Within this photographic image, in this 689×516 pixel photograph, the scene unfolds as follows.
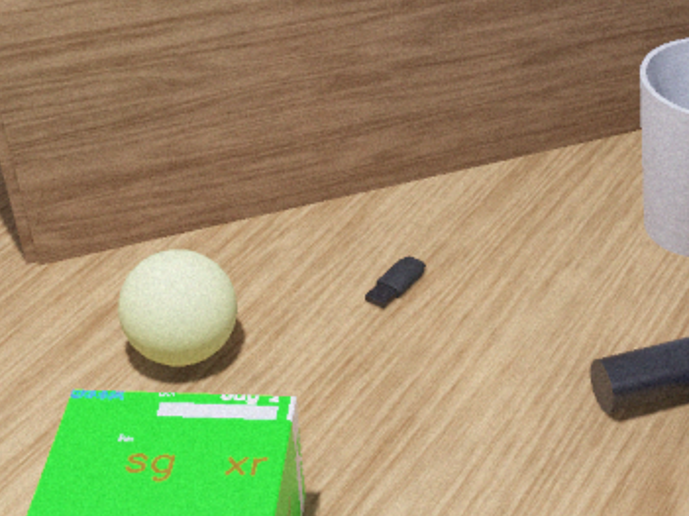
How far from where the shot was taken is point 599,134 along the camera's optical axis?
794mm

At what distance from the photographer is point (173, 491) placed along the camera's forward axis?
1.663 ft

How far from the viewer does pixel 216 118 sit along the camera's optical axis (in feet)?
2.298

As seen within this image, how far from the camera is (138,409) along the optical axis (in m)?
0.543

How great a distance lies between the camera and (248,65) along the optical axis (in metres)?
0.687

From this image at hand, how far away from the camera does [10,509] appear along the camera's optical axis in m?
0.588

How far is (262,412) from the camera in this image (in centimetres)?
53.7

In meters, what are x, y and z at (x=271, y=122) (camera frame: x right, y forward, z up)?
(-0.039, 0.713, 0.073)

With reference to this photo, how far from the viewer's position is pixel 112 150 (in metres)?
0.692

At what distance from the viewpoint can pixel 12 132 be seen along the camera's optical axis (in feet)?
2.192
